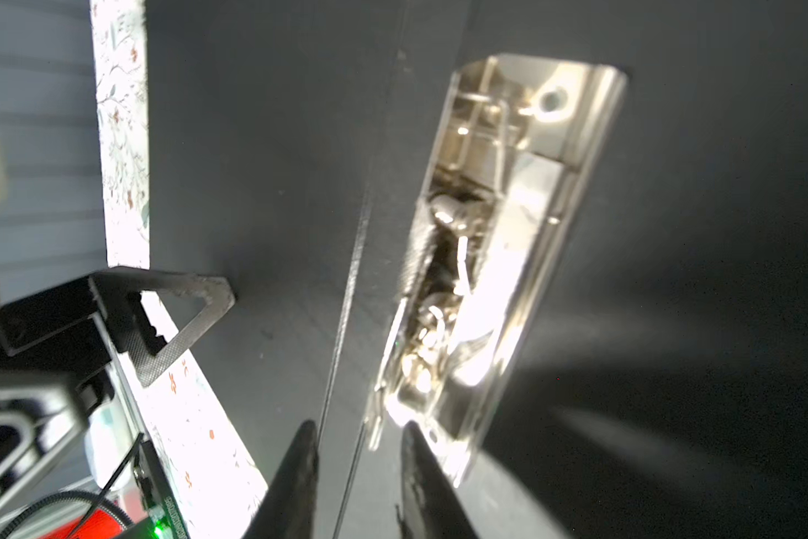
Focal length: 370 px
**What gripper opening do I need for the clip, in inches? Number only.**
1.4

**please estimate depth for the clip
Measure in inches. Number only.**
3.4

**How long is the clip, measured along its longest visible side, in inches? Number only.**
3.9

